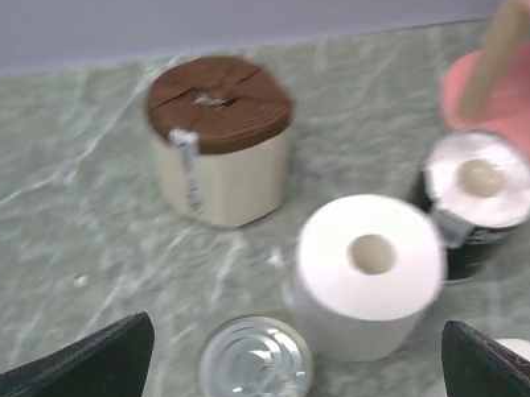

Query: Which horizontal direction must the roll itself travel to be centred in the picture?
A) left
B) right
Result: A
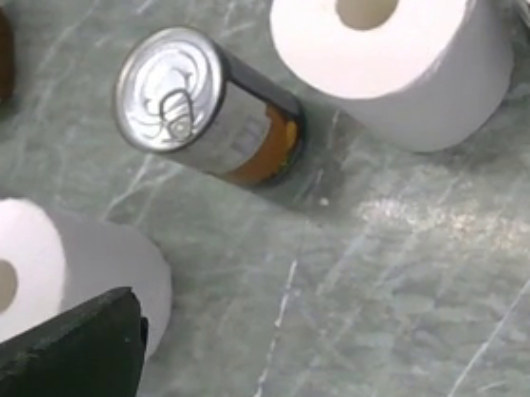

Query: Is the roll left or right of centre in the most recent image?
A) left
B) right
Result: B
